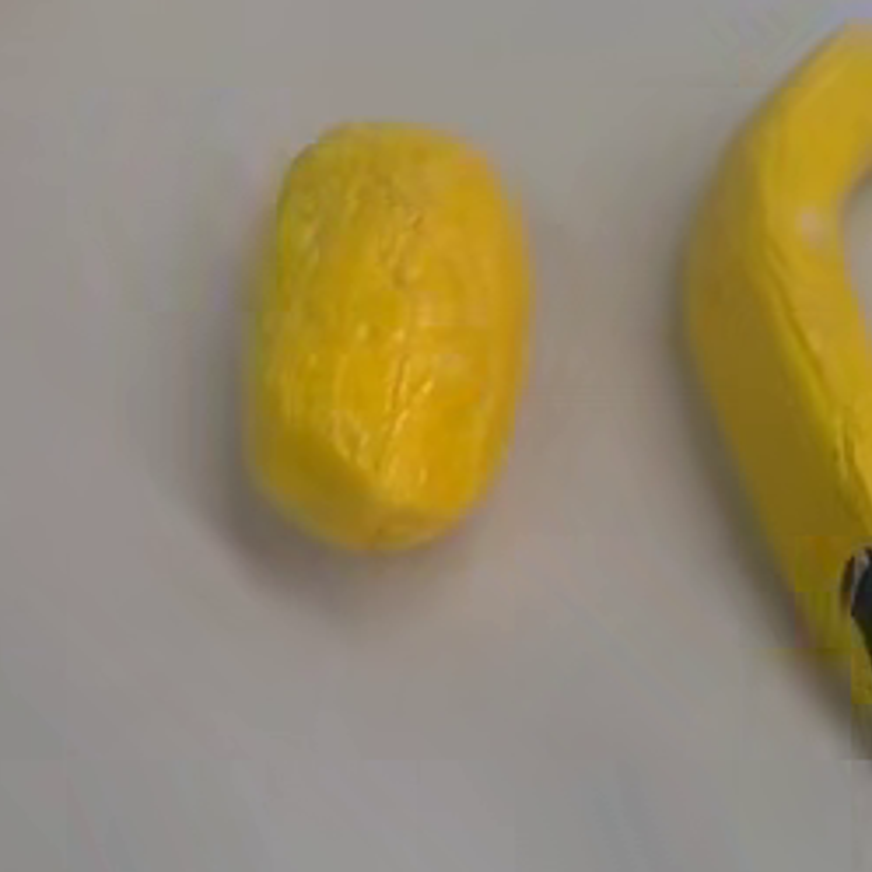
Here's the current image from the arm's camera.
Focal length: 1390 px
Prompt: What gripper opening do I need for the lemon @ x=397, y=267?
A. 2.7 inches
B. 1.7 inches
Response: B.

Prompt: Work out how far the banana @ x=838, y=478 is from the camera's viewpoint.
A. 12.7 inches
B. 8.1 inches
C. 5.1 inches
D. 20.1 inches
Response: B.

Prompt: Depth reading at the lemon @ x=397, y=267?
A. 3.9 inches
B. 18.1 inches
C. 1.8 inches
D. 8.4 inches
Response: D.

